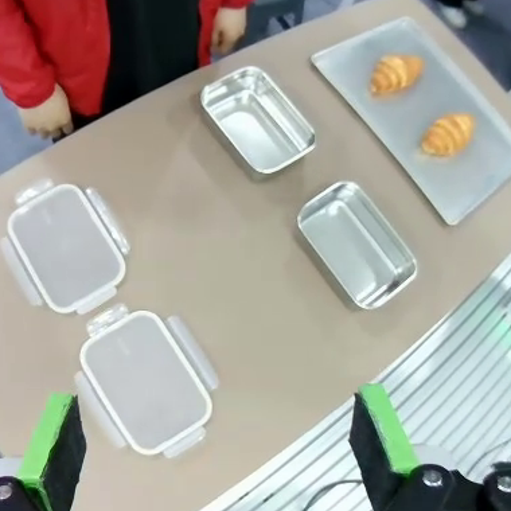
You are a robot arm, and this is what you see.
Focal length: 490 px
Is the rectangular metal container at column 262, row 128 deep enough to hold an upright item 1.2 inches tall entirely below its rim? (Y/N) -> Y
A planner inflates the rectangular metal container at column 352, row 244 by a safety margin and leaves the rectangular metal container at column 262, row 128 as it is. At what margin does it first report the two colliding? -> 2.7 inches
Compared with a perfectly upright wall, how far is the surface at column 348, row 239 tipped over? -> 89 degrees
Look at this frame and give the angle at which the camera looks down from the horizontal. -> 70 degrees
